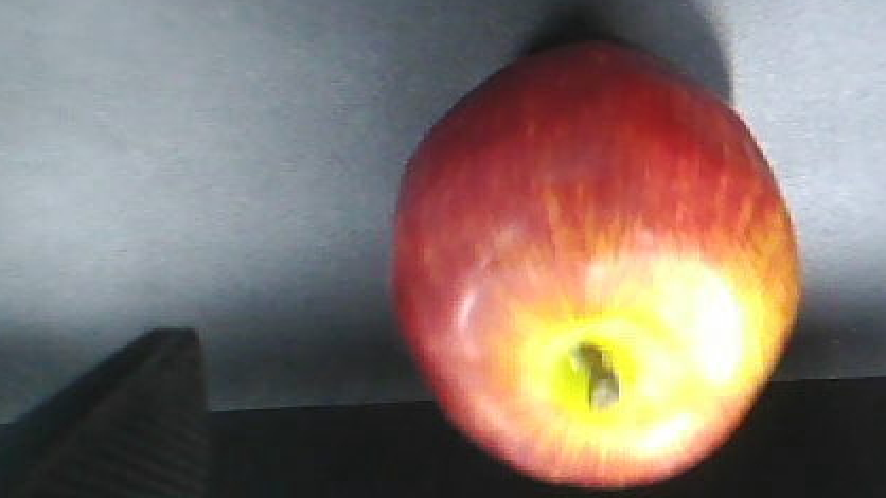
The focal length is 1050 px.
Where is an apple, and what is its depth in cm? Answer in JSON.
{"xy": [598, 259], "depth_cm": 16.1}
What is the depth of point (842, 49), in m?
0.232
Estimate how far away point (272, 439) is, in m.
0.255
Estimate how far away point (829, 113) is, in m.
0.237
